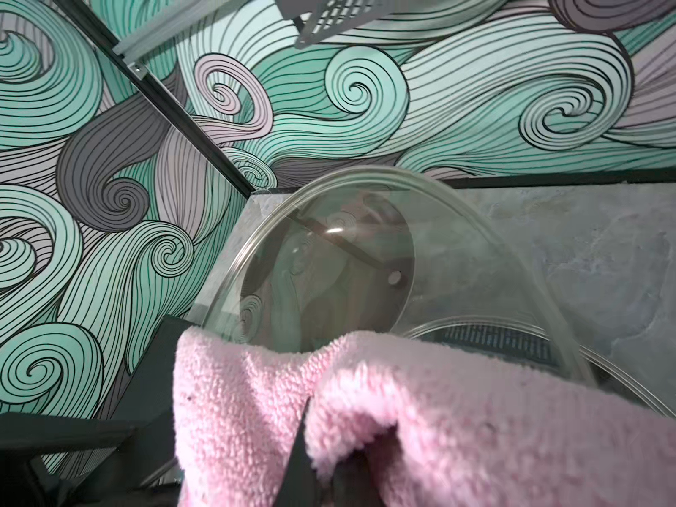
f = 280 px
the spot at x=375, y=111 observed depth = 0.502 meters.
nearer of the spot at x=177, y=98 and the spot at x=219, y=241 = The spot at x=177, y=98.
less depth (the spot at x=72, y=114 vs the spot at x=167, y=437) = The spot at x=167, y=437.
nearer the camera, the spot at x=583, y=23 or the spot at x=143, y=238 = The spot at x=583, y=23.
the spot at x=375, y=111–the spot at x=167, y=437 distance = 0.506 meters.
the spot at x=72, y=114 distance from the spot at x=219, y=241 = 0.398 meters.
